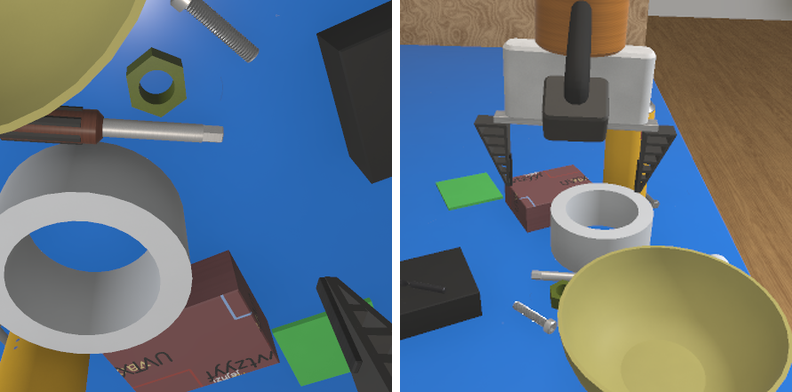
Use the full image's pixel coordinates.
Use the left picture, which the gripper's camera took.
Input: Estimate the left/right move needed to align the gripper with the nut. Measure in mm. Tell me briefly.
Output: Something like 5 millimetres right.
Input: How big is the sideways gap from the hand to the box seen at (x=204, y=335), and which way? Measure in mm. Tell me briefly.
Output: Close to 33 millimetres right.
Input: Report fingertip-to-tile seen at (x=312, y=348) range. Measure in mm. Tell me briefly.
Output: 231 millimetres in a straight line.
